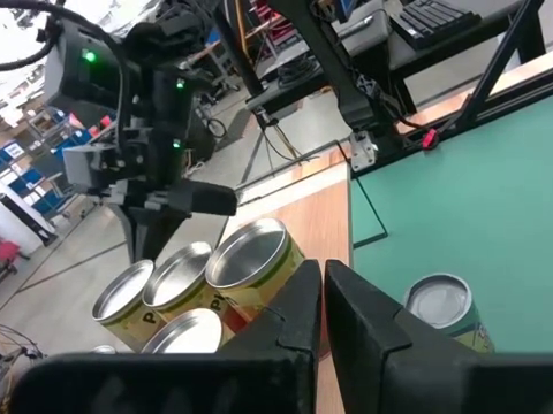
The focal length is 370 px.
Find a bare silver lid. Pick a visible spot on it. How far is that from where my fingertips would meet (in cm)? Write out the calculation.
Where the fingertips would meet: at (322, 275), depth ~ 11.0 cm
Bare silver lid: at (177, 275), depth ~ 29.8 cm
Ahead = object depth - fingertip depth = 29.8 - 11.0 = 18.8 cm
Right of the fingertips ~ -9.8 cm
Down from the fingertips ~ 3.3 cm
Distance = sqrt(ahead**2 + right**2 + down**2) = sqrt(18.8**2 + (-9.8)**2 + 3.3**2) = 21.5 cm
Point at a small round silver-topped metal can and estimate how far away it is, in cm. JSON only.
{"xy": [196, 334], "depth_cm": 22.2}
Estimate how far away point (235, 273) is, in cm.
25.5
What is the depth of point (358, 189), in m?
0.720
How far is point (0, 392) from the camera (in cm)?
263.7
